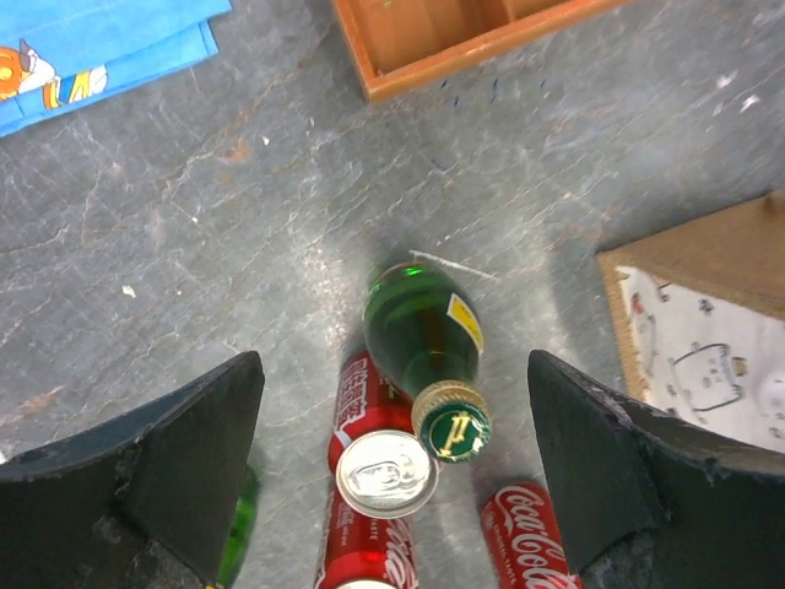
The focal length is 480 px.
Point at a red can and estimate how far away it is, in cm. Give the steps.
Location: (366, 551)
Opposite edges: (323, 538), (411, 538)
Span in the image = 411 - 323 = 88 px
Physical span ≈ 5.7 cm
Depth = focal length * physical span / span in the image = 480 * 5.7 / 88 = 31.1 cm
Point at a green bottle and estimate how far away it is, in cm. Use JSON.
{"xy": [423, 334], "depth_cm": 21.8}
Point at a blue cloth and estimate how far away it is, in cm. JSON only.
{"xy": [71, 54], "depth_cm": 29.0}
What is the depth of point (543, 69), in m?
0.314
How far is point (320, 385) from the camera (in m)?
0.361
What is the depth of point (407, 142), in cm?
32.1
